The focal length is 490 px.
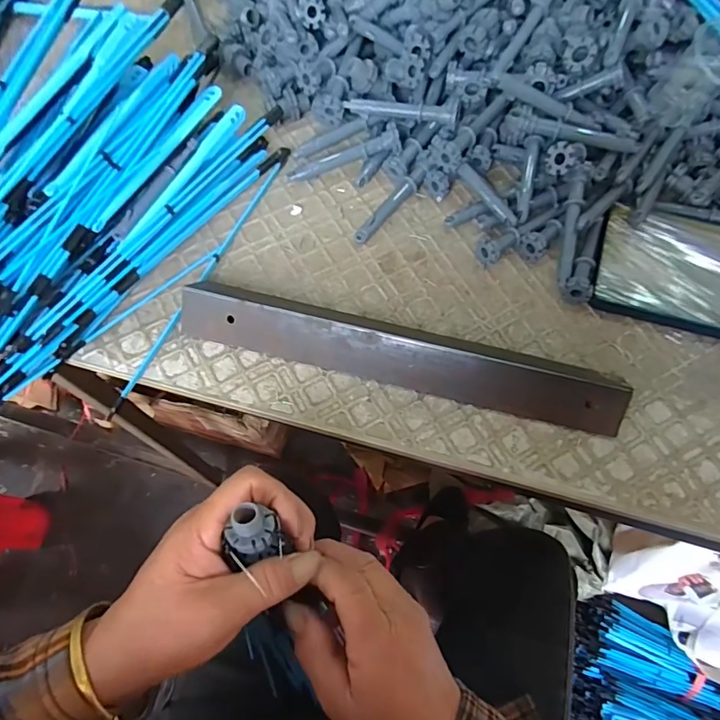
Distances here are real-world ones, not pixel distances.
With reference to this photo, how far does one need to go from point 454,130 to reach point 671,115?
0.548 ft

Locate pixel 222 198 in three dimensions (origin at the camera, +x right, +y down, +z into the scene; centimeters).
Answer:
(-10.9, -12.5, 42.4)

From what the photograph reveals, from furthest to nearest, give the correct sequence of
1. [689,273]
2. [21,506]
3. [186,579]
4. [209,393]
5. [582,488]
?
[21,506] > [689,273] > [209,393] > [582,488] > [186,579]

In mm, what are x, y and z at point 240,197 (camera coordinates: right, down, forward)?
(-97, -129, 435)

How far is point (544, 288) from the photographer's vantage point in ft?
1.272

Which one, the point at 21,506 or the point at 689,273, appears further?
the point at 21,506

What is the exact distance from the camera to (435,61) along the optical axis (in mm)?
442

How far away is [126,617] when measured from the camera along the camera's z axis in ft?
0.726

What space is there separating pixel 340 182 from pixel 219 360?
0.186 meters

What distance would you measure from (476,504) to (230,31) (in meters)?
0.819

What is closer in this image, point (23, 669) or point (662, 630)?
point (23, 669)

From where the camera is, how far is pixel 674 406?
33.8cm

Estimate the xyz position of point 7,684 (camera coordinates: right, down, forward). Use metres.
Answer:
(-0.165, 0.153, 0.216)

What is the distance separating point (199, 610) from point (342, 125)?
15.39 inches

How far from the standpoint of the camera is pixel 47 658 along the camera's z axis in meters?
0.221

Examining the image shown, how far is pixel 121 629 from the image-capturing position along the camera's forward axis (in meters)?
0.219

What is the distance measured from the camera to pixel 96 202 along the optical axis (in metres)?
0.367

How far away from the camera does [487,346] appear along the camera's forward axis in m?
0.364

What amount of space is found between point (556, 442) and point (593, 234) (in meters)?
0.170

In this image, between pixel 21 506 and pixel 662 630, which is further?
pixel 21 506

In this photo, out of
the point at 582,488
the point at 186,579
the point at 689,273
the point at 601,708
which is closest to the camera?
the point at 186,579

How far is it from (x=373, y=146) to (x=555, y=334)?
0.212 metres

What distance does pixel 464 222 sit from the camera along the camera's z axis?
0.417 m
